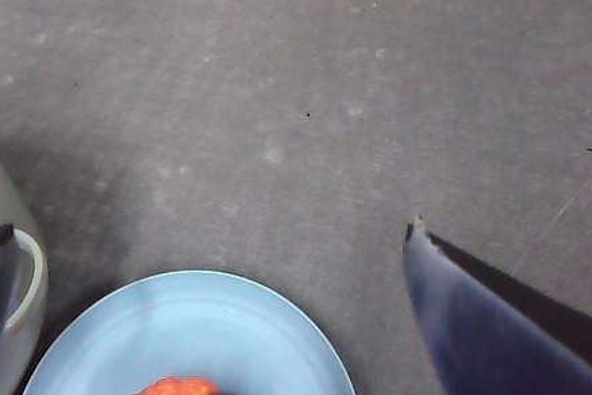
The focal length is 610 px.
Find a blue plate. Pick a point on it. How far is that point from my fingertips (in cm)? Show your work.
Where the fingertips would meet: at (211, 240), depth ≈ 13.4 cm
Blue plate: at (215, 326), depth ≈ 40.6 cm
Ahead = object depth − fingertip depth = 40.6 − 13.4 = 27.2 cm
Right of the fingertips ≈ 0.2 cm
Down from the fingertips ≈ 11.0 cm
Distance = √(ahead² + right² + down²) = √(27.2² + 0.2² + 11.0²) = 29.3 cm
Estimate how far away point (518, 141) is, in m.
0.500
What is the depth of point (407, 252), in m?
0.131
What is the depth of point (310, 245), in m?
0.448
